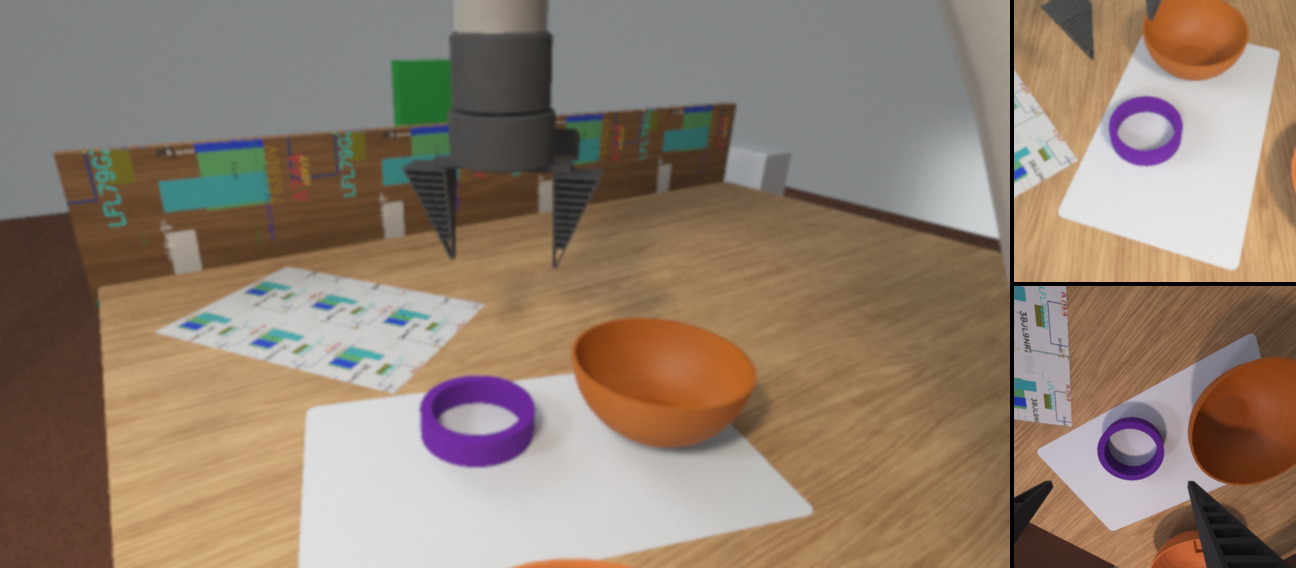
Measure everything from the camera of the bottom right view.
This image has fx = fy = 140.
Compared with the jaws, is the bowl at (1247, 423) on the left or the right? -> Right.
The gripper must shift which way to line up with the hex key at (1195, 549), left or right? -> Right.
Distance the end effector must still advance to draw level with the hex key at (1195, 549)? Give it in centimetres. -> 12.0 centimetres.
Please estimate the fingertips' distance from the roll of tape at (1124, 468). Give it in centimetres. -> 14.8 centimetres.
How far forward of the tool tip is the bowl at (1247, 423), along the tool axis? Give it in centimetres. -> 13.3 centimetres.
